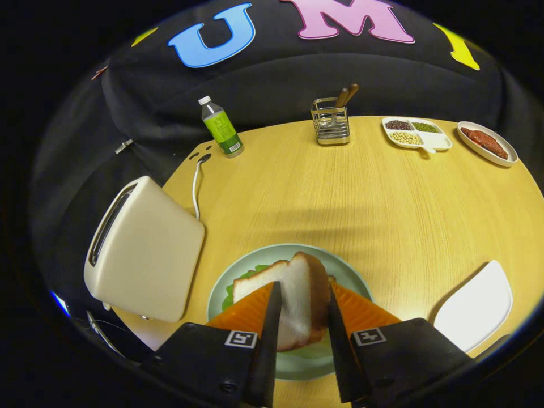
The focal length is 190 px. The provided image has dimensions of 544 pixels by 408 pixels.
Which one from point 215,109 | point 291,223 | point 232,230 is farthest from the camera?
point 215,109

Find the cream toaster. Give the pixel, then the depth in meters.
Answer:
(147, 249), 0.189 meters

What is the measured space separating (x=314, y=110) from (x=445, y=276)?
0.413m

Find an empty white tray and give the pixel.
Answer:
[476, 306]

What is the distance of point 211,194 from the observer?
41.4 centimetres

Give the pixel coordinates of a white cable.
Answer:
(194, 190)

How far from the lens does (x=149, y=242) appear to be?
19.5cm

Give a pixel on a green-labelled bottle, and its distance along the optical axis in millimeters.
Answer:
[222,127], 436 millimeters

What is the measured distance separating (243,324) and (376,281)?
6.47 inches

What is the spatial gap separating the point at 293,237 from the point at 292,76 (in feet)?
1.749

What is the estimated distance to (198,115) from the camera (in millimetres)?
626

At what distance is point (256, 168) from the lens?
1.395 ft

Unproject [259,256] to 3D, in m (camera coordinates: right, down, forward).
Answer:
(-0.017, 0.076, 0.225)

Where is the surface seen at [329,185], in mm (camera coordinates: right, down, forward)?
(99, -37, 309)

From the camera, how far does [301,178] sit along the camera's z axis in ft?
1.140

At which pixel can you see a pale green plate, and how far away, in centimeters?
(353, 274), 17.1 centimeters

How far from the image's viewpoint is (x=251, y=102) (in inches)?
21.45

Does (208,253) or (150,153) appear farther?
(150,153)

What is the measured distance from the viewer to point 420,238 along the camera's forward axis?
182 millimetres

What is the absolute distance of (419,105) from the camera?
366mm

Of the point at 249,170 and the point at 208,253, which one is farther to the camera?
the point at 249,170

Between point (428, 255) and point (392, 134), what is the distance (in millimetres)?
318

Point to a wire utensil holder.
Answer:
(331,120)
